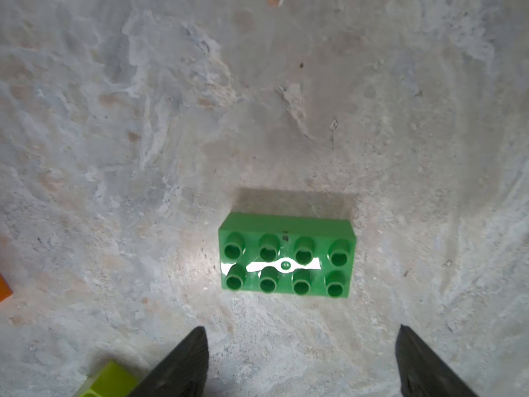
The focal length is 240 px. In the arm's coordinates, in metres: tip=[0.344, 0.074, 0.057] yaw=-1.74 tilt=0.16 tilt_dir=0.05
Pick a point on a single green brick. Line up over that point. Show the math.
Single green brick: pixel (286, 255)
Going straight down, the gripper lands at: (301, 294)
Error right in the picture ≈ -0.007 m
Error up in the picture ≈ 0.019 m
Picture right, in the arm's axes = (cos(yaw), sin(yaw)) = (cos(-1.74), sin(-1.74)) = (-0.168, -0.986)
Picture up, in the arm's axes = (-sin(yaw), cos(yaw)) = (0.986, -0.168)
Move = error right × picture right + error up × picture up = -0.007 × (-0.168, -0.986) + 0.019 × (0.986, -0.168) = (0.020, 0.004) m
Target = tip + move = (0.344, 0.074) + (0.020, 0.004) = (0.364, 0.078) m
Length of the move = √(0.020² + 0.004²) = 0.02040 m
Already lined up (within 0.02 m)? 0.02040 ≥ 0.02, so no
